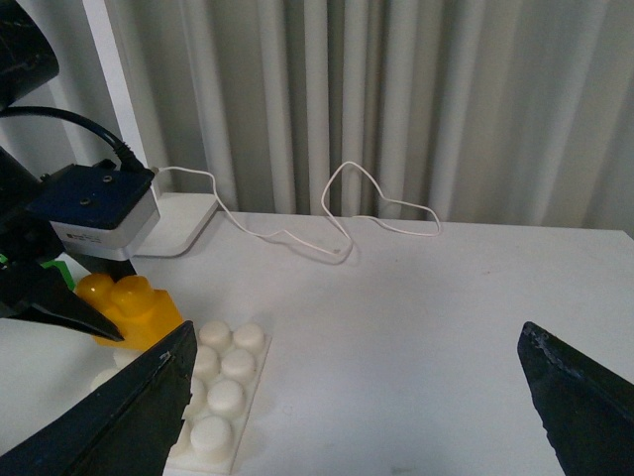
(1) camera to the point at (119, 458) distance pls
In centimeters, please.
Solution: 6.8
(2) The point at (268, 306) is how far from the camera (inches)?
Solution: 16.5
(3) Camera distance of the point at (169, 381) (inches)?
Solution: 3.3
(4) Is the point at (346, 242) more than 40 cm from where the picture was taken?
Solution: yes
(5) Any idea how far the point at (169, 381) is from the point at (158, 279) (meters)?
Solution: 0.410
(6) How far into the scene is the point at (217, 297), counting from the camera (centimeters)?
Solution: 43.1
